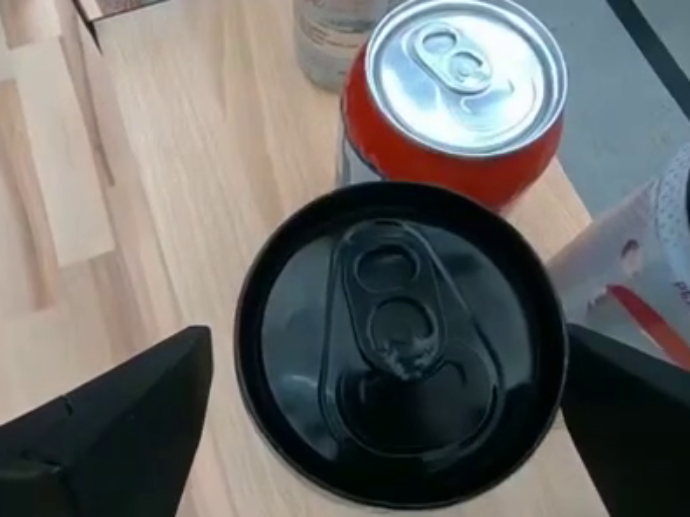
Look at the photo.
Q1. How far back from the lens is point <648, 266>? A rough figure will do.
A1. Depth: 12 cm.

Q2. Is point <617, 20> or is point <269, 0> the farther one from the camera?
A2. I'd go with point <617, 20>.

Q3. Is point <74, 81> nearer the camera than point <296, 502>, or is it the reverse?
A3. Point <296, 502> is in front.

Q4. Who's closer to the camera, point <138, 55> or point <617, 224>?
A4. Point <617, 224> is closest.

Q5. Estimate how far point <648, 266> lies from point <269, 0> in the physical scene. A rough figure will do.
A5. It comes to 26 cm.

